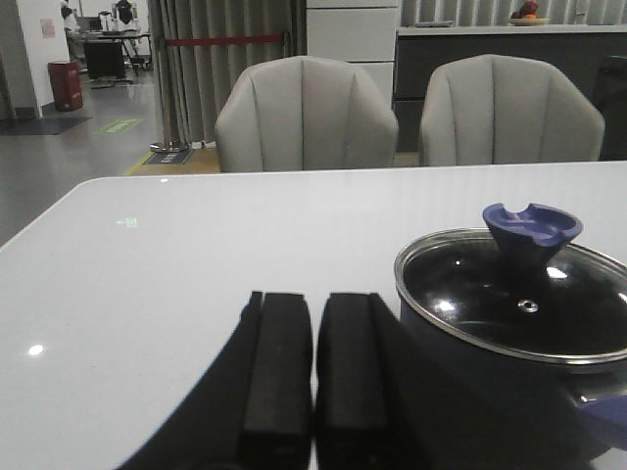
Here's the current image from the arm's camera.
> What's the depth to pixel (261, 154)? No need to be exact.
The depth is 132 cm.
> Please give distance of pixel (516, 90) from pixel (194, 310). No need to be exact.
I'd say 118 cm.
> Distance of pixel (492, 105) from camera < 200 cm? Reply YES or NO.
YES
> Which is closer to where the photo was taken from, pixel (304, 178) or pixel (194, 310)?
Should be pixel (194, 310).
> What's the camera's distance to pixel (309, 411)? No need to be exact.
Depth: 8 cm.
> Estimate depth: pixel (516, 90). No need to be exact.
133 cm.
